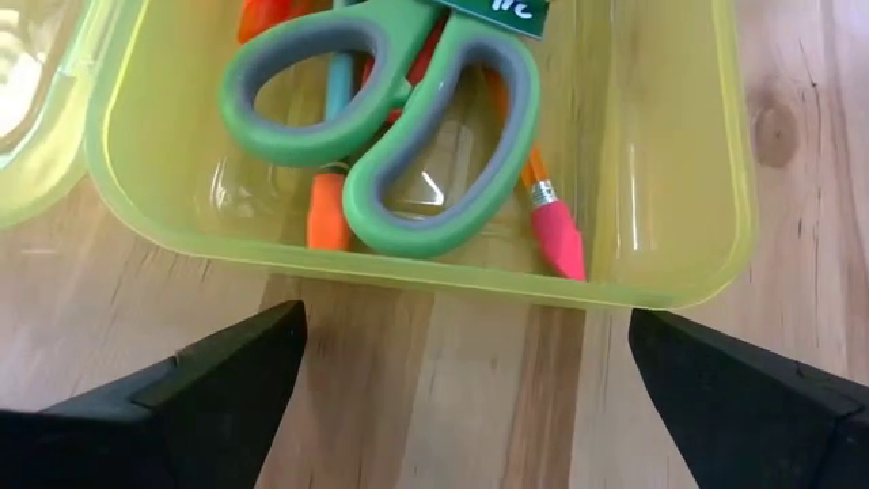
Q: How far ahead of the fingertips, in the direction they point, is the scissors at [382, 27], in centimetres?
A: Approximately 3.9 cm.
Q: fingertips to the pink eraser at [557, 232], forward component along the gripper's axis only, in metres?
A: About 0.025 m, forward only.
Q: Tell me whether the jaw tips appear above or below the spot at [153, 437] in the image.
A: In the image, the jaw tips are above the spot at [153, 437].
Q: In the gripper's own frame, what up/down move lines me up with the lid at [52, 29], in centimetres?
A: Go 7.2 cm up.
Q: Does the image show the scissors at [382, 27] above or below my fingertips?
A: In the image, the scissors at [382, 27] is above the fingertips.
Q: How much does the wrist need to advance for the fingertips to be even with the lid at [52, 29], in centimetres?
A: That'd be 4.1 cm.
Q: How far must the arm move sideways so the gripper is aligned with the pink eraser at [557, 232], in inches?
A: Around 1.0 in right.
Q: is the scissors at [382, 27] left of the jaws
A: Yes
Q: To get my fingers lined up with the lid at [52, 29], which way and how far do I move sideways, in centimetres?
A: Around 12.0 cm left.
